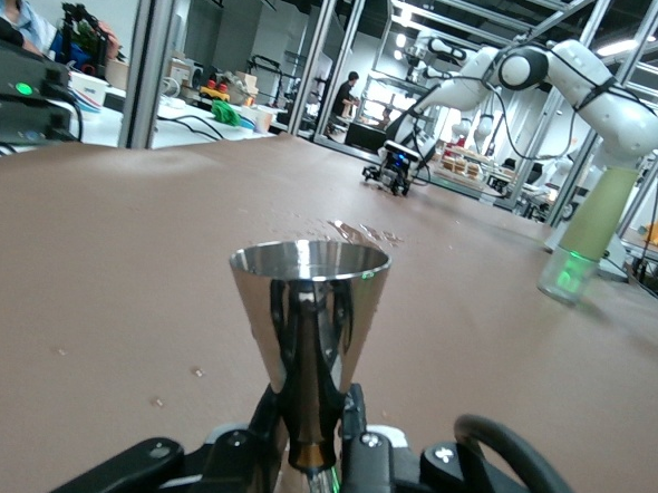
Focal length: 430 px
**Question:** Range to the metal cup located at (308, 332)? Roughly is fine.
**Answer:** about 11cm

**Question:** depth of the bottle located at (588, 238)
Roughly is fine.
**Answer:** about 70cm

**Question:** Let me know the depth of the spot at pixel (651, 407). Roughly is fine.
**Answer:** about 44cm

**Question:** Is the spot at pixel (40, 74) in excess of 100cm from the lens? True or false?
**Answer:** false

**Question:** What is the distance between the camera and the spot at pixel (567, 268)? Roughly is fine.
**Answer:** about 72cm

